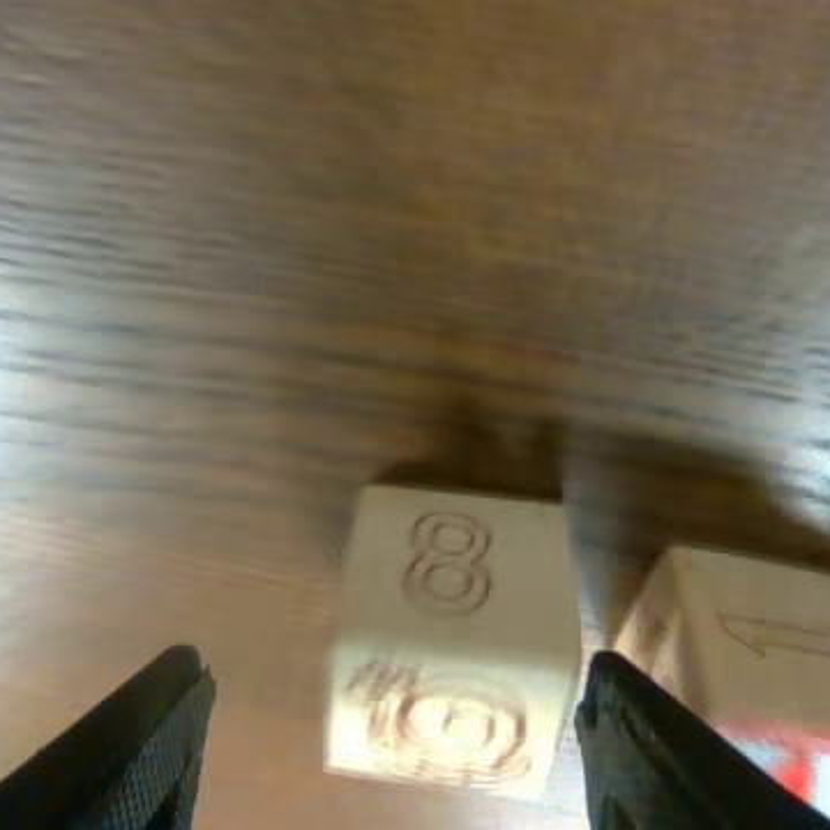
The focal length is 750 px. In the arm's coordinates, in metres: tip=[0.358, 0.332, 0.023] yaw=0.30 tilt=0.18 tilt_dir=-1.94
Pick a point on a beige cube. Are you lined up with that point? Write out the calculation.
Beige cube: pixel (453, 635)
Where the gripper would land: (388, 687)
Error right in the image ≈ 0.007 m
Error up in the image ≈ 0.009 m
Image right, in the arm's axes = (cos(yaw), sin(yaw)) = (cos(0.30), sin(0.30)) = (0.955, 0.296)
Image up, in the arm's axes = (-sin(yaw), cos(yaw)) = (-0.296, 0.955)
Move = error right × image right + error up × image up = 0.007 × (0.955, 0.296) + 0.009 × (-0.296, 0.955) = (0.004, 0.011) m
New position = tip + move = (0.358, 0.332) + (0.004, 0.011) = (0.362, 0.343) m
Length of the move = √(0.004² + 0.011²) = 0.012 m
Lined up (within 0.02 m)? 0.012 < 0.02, so yes
